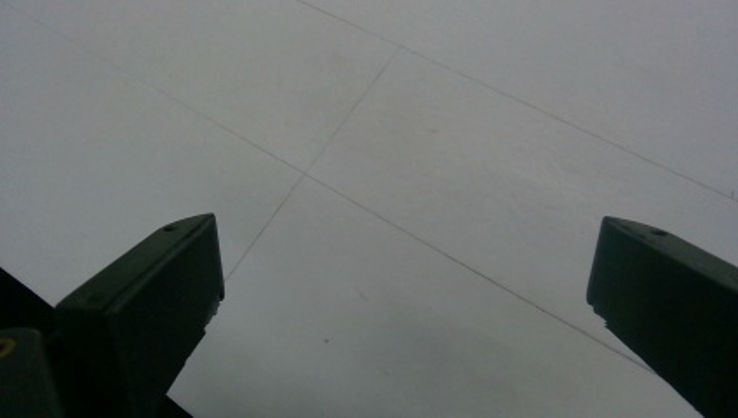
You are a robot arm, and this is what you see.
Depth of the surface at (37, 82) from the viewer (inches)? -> 8.1 inches
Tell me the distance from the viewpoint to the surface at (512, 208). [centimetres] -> 17.7 centimetres
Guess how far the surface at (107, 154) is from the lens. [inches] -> 7.5 inches
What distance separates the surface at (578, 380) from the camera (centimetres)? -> 15.0 centimetres
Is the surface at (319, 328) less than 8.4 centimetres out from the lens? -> no
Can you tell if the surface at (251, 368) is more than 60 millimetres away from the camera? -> yes
